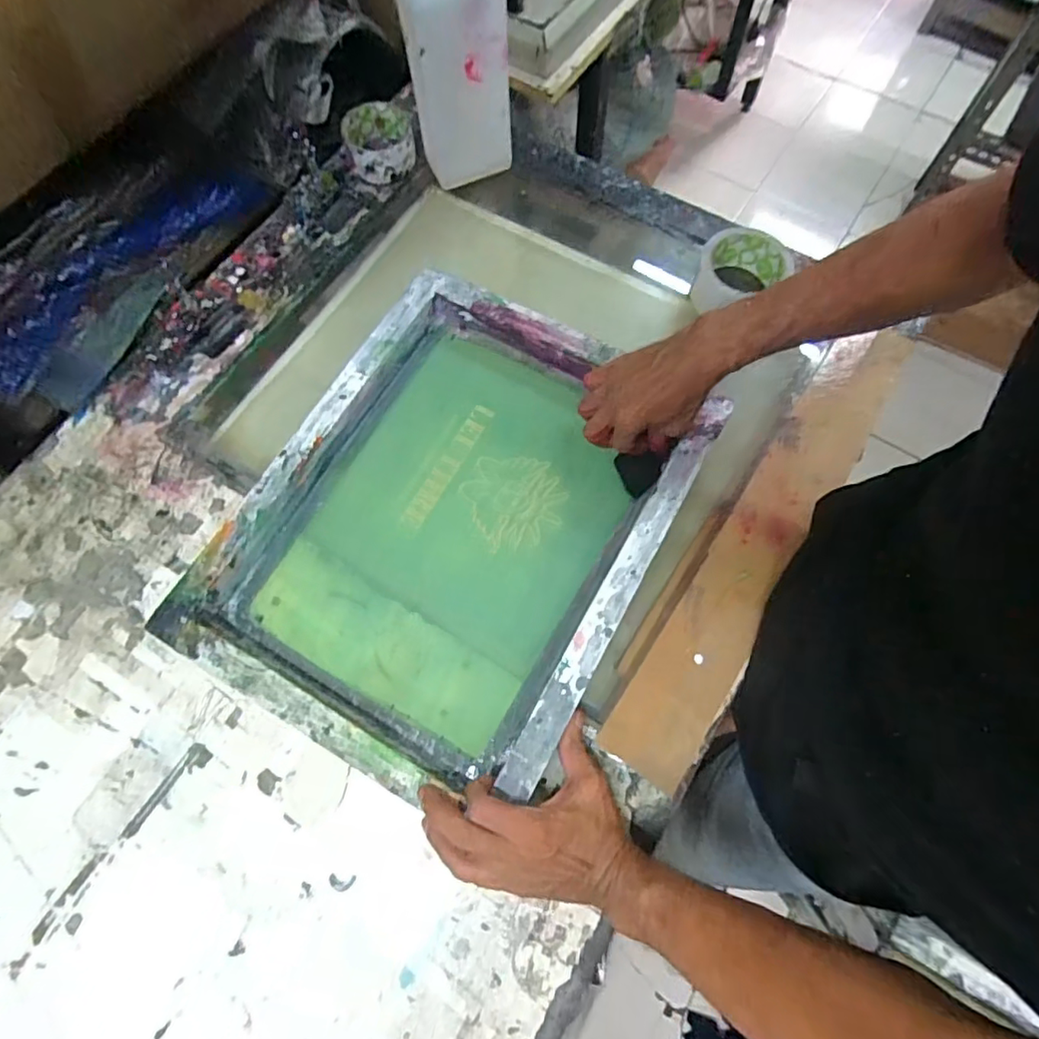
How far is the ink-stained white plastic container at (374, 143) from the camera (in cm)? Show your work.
Endpoints: (379, 101), (378, 186)
Real size ≈ 10.4 cm
Size in pixels = √((379 - 378)² + (186 - 101)²) = 85 px
Focal length ≈ 560 px
Depth = focal length × real size / size in pixels = 560 × 10.4 / 85 = 68.5 cm
